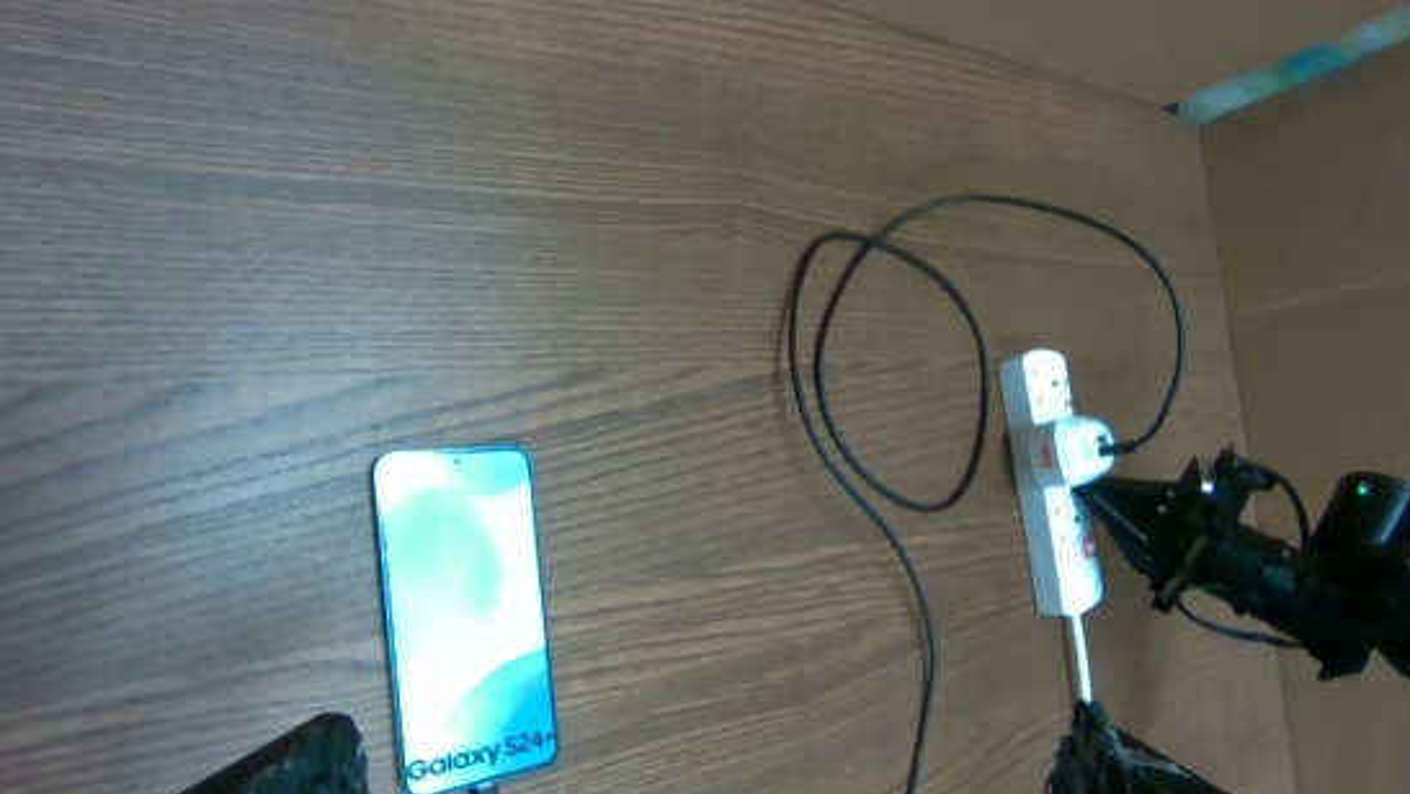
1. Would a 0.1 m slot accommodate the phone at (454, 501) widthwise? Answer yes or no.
yes
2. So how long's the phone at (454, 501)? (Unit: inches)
about 6.2 in
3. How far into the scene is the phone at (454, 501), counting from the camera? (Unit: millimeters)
about 398 mm
